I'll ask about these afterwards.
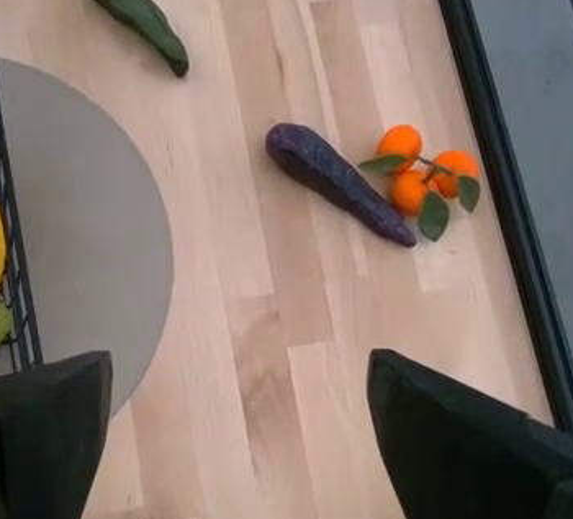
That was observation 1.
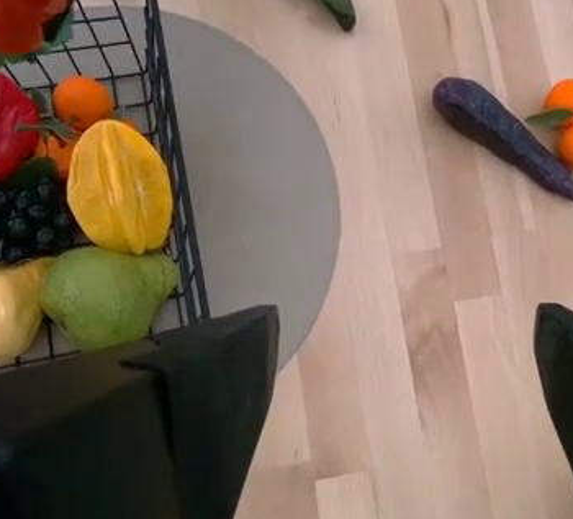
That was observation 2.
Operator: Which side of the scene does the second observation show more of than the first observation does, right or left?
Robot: left
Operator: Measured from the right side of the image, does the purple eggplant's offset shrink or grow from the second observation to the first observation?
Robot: grow
